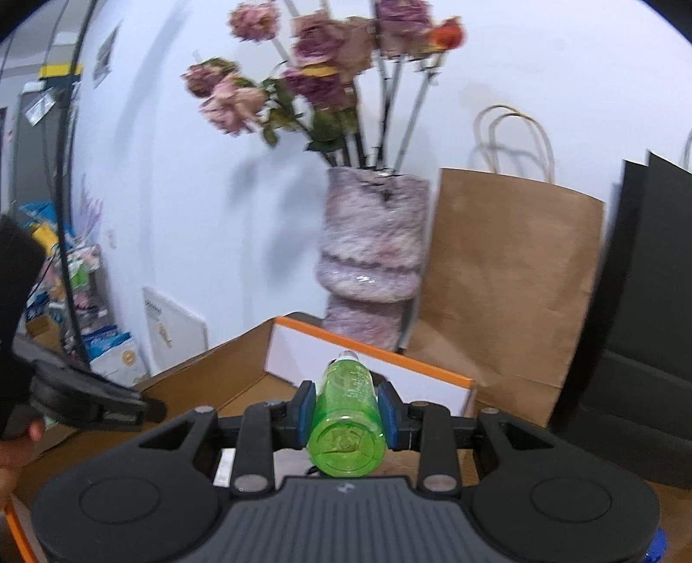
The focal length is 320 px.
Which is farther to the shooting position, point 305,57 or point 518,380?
point 518,380

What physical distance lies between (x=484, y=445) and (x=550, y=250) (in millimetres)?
298

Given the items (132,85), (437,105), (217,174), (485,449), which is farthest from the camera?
(132,85)

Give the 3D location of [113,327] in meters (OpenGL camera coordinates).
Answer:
(-1.175, -0.070, -1.305)

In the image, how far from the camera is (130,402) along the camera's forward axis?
0.491 feet

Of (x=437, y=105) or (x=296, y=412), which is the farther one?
(x=437, y=105)

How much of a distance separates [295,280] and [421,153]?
319 mm

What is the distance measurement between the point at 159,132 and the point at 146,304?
60.7cm

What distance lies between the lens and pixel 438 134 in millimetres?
373

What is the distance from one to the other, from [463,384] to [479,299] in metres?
0.116

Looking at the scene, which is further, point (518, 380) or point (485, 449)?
point (518, 380)

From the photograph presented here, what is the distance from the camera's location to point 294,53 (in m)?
0.217

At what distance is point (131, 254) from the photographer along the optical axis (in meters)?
1.020

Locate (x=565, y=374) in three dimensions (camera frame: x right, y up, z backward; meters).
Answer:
(0.249, -0.070, -0.302)

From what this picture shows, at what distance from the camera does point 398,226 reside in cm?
33.8

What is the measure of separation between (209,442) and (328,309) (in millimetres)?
351

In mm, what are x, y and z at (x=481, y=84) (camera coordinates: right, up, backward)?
(176, 301, -316)

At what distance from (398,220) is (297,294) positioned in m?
0.307

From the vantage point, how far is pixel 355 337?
401 mm

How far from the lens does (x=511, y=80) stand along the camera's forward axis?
0.960 feet

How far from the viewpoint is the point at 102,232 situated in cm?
121.0

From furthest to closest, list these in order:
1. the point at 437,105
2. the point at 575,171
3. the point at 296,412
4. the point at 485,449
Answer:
the point at 437,105, the point at 575,171, the point at 296,412, the point at 485,449

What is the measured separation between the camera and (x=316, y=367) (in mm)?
343
